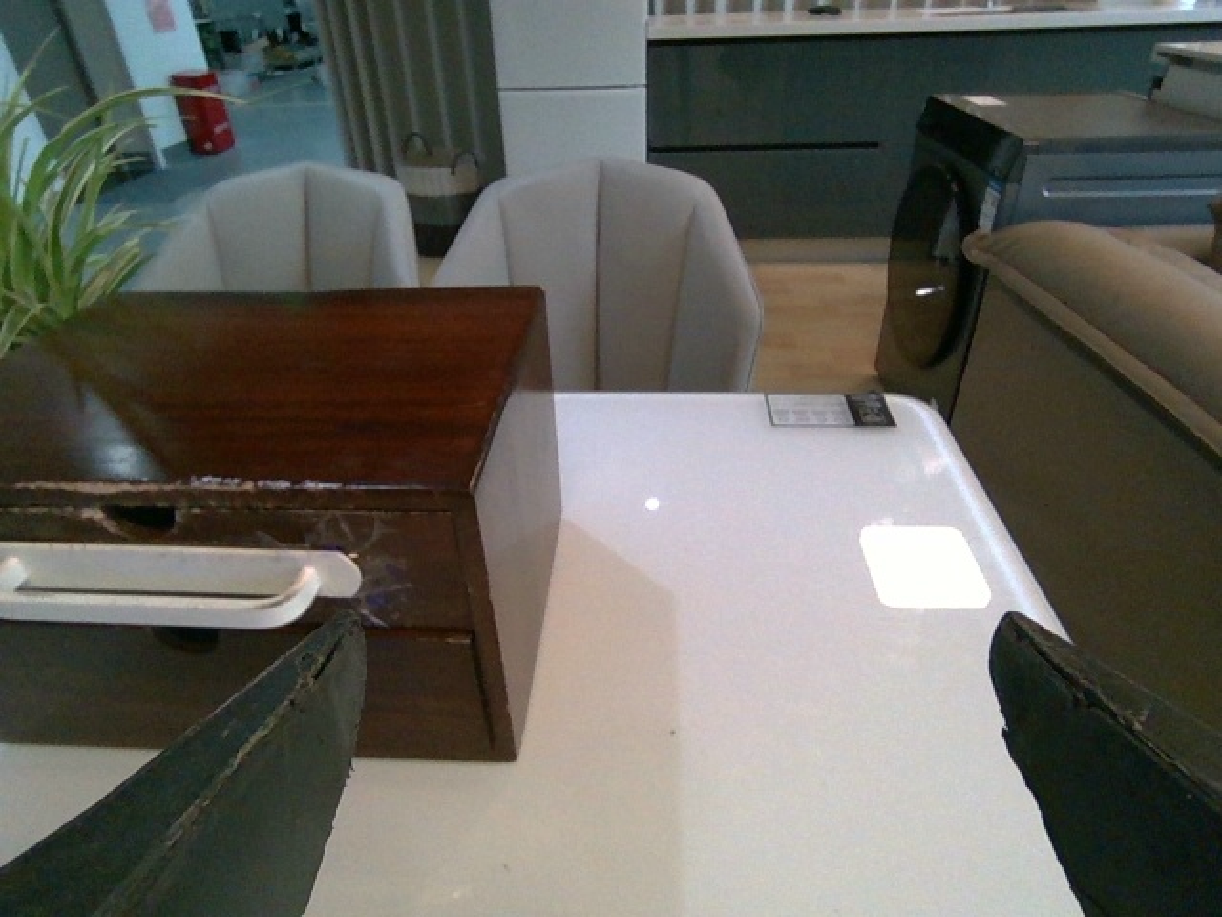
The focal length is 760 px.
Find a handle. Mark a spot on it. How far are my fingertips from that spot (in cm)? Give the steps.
Where the fingertips would meet: pixel (670, 638), depth: about 10.0 cm
Handle: pixel (58, 583), depth: about 37.9 cm
Ahead = object depth - fingertip depth = 37.9 - 10.0 = 27.9 cm
Right of the fingertips: about -28.6 cm
Down from the fingertips: about 3.6 cm
Total distance = sqrt(ahead^2 + right^2 + down^2) = sqrt(27.9^2 + (-28.6)^2 + 3.6^2) = 40.1 cm
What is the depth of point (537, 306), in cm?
53.3
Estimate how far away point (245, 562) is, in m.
0.374
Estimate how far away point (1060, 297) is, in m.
1.332
